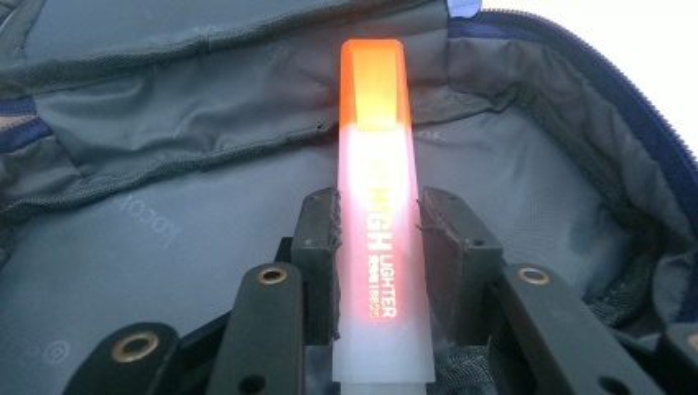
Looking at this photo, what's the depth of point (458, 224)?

7.8 cm

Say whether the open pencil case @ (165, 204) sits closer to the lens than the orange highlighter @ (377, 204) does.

Nope

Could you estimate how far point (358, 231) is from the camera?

8.6 cm

